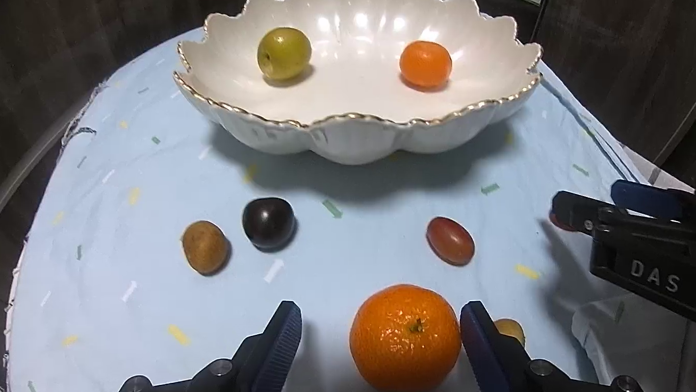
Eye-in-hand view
- How wide does the hand have to open to take the dark plum, in mm? A rough figure will do. Leave out the unit.
= 30
- For my depth test, please say which of the white scalloped bowl and the small orange at x=425, y=65 is the farther object.
= small orange
- In the actual world, the big orange at x=406, y=337 is how far from the white scalloped bowl at x=353, y=133, in mm? A rough figure will do. Leave out the unit.
= 86
- which is deeper the green fruit at x=284, y=52 or the brown fruit at x=205, y=247
= green fruit
